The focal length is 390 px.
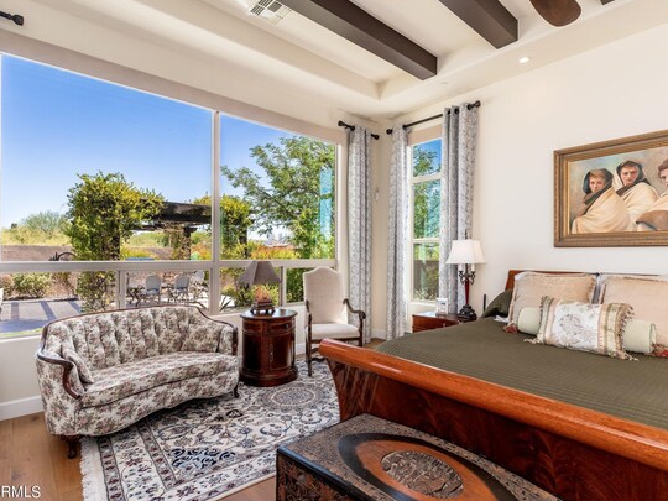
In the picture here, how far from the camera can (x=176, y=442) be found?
2.48 metres

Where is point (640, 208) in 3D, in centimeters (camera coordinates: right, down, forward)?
(246, -34, 303)

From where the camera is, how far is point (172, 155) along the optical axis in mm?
3836

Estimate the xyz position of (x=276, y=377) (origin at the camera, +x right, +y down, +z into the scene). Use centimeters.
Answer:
(-52, 115, 353)

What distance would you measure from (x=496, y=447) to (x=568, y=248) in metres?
2.70

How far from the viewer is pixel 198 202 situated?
3966mm

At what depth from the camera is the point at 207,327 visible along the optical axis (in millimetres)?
3312

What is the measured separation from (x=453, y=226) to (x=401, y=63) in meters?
1.75

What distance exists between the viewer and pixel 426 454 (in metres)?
1.29

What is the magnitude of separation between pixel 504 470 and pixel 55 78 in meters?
4.04

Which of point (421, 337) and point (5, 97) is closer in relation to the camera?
point (421, 337)

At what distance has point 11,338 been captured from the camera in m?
3.04

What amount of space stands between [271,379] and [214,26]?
10.1 ft

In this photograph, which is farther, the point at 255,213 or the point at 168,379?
the point at 255,213

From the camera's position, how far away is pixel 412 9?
3.23 meters

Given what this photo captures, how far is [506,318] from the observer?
3.13 metres

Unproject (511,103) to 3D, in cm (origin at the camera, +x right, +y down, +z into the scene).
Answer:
(181, -150, 388)

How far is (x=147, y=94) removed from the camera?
12.0ft

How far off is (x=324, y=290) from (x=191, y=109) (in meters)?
2.32

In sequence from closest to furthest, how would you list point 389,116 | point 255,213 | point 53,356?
point 53,356 → point 255,213 → point 389,116

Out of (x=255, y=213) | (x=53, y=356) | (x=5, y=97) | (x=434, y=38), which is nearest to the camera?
(x=53, y=356)

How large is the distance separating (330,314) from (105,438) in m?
2.38

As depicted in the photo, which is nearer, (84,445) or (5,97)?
(84,445)
